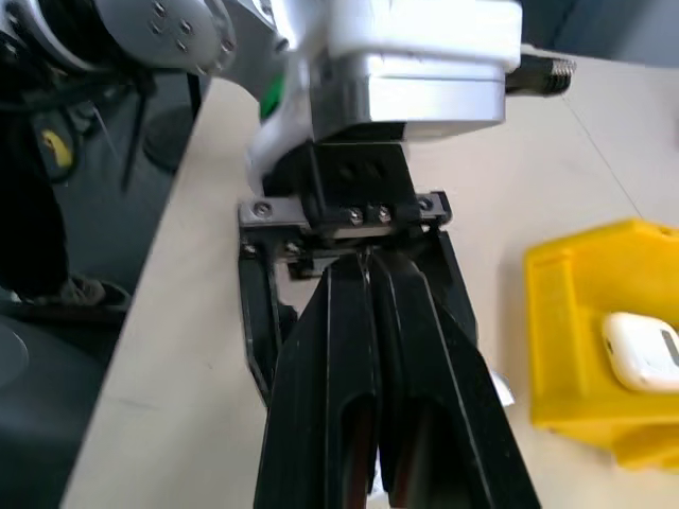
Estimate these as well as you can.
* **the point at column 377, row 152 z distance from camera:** 13.6 centimeters.
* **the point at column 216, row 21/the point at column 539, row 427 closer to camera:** The point at column 216, row 21.
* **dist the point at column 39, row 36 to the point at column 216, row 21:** 10.3 centimeters.
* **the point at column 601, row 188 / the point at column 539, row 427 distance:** 27.5 centimeters.
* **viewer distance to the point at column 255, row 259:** 13.3 centimeters.
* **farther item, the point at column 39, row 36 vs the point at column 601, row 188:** The point at column 601, row 188.
